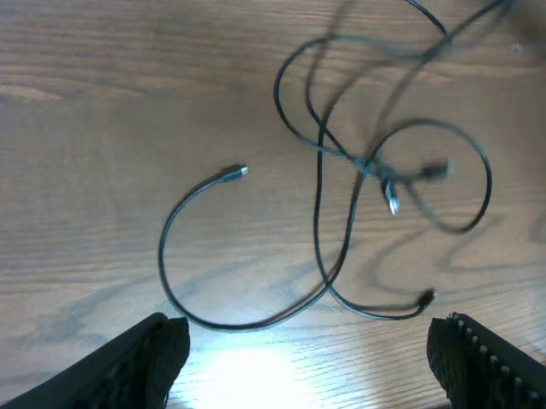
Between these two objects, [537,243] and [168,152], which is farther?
[537,243]

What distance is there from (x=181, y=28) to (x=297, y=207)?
0.744ft

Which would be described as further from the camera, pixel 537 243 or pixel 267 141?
pixel 537 243

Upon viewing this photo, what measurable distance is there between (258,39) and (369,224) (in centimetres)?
24.2

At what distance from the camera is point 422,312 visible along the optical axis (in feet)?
1.327

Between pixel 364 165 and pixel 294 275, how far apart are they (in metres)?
0.148

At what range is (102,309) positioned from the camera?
0.358 metres

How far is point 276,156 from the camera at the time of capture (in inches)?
15.83

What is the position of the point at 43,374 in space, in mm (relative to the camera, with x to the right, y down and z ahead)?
(-201, 150, 345)

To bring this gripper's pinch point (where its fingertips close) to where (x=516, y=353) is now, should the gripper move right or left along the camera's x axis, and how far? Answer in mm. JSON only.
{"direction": "right", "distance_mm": 38}

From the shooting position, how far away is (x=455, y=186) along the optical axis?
430mm

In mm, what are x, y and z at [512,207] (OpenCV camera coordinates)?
(305, 4, 439)

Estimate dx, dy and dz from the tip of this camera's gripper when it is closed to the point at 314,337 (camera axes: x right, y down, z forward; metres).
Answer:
(0.035, 0.106, 0.289)

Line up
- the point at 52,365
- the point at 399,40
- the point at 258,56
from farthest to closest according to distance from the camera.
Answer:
the point at 399,40
the point at 258,56
the point at 52,365

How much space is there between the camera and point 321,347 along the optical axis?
383 mm

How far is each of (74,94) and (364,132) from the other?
0.992 feet

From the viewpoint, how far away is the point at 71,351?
1.150 feet

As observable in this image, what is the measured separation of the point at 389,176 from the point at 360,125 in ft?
0.225

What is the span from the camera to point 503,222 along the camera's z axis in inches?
17.12

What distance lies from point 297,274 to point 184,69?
246 millimetres

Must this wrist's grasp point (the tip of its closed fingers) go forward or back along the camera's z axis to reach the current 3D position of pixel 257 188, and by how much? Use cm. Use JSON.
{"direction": "forward", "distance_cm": 30.0}

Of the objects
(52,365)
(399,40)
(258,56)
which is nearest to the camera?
(52,365)

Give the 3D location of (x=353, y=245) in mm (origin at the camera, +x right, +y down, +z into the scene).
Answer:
(89, 46, 402)

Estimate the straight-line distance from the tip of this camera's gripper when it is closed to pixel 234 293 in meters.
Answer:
0.292

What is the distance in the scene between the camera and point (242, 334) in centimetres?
37.4

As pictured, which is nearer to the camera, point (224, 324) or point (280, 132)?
point (224, 324)

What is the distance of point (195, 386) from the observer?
14.24 inches
